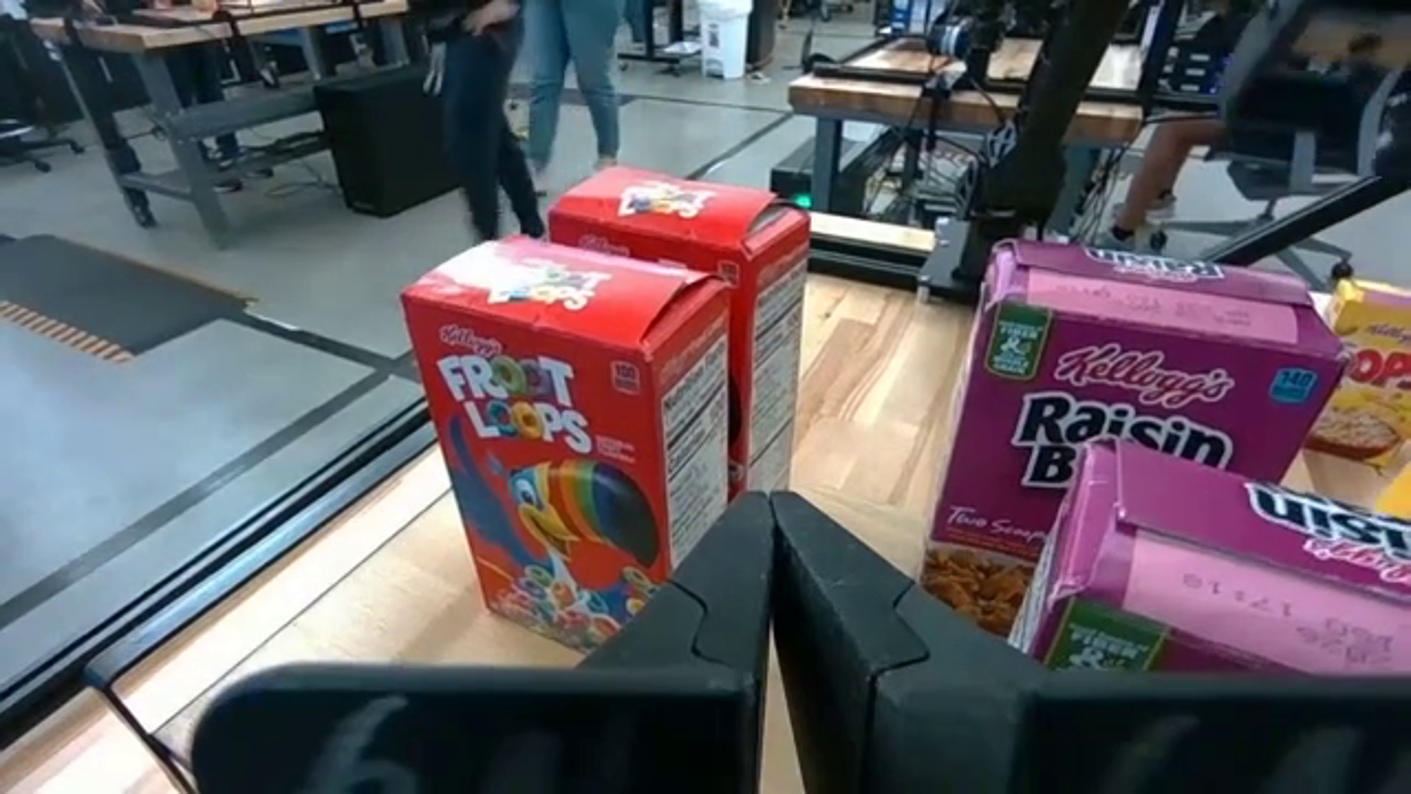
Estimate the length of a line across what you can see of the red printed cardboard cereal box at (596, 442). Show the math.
True size ≈ 8.1 cm
Edges: (439, 442), (726, 442)
Size in the image = 726 - 439 = 287 px
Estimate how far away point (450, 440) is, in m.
0.200
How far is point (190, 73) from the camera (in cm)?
313.9
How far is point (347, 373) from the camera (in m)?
2.219
